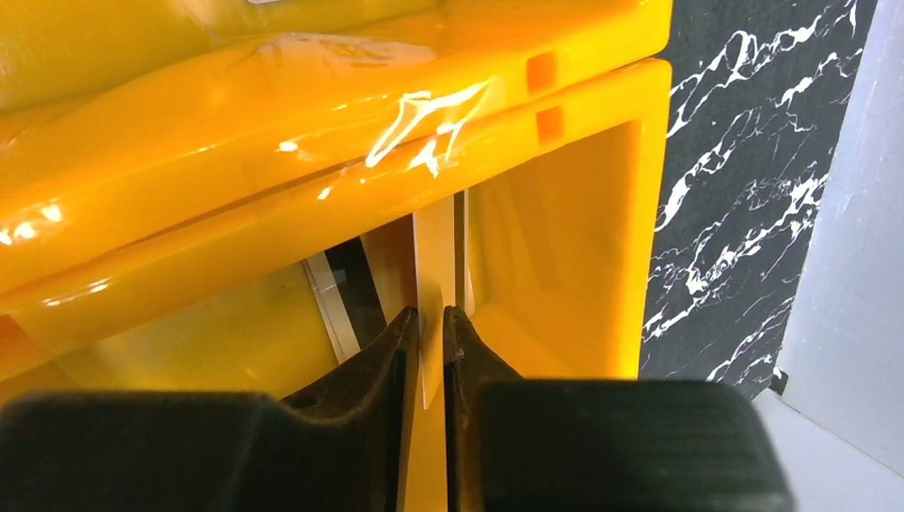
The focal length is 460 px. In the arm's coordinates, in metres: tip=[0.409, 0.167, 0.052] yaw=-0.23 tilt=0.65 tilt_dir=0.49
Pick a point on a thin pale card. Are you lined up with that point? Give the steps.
Thin pale card: at (435, 251)
Where the gripper would land, going straight down: (402, 289)
Gap right in the image ≈ 0.004 m
Gap up in the image ≈ 0.022 m
Image right, in the arm's axes = (cos(yaw), sin(yaw)) = (cos(-0.23), sin(-0.23)) = (0.974, -0.228)
Image up, in the arm's axes = (-sin(yaw), cos(yaw)) = (0.228, 0.974)
Move = gap right * image right + gap up * image up = 0.004 * (0.974, -0.228) + 0.022 * (0.228, 0.974) = (0.009, 0.021) m
Goal = tip + move = (0.409, 0.167) + (0.009, 0.021) = (0.418, 0.188) m
Distance to move = sqrt(0.009^2 + 0.021^2) = 0.023 m
Lined up (within 0.02 m)? 0.023 >= 0.02, so no
